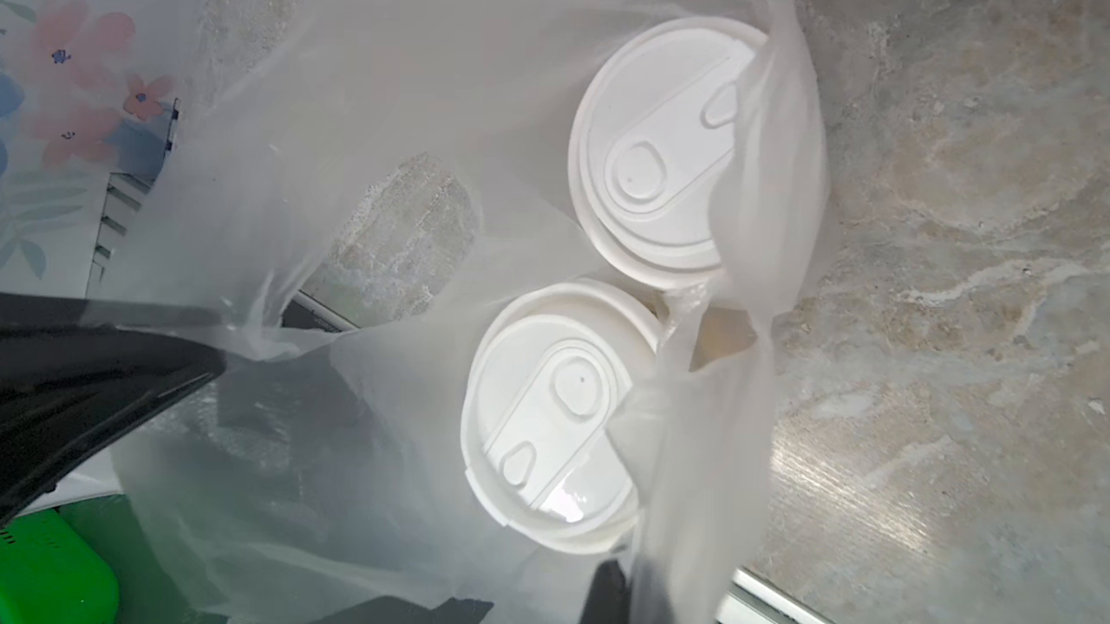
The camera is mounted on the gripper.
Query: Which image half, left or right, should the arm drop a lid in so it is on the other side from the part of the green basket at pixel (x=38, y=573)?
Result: right
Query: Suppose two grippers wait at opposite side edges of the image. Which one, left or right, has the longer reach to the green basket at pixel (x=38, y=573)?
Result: right
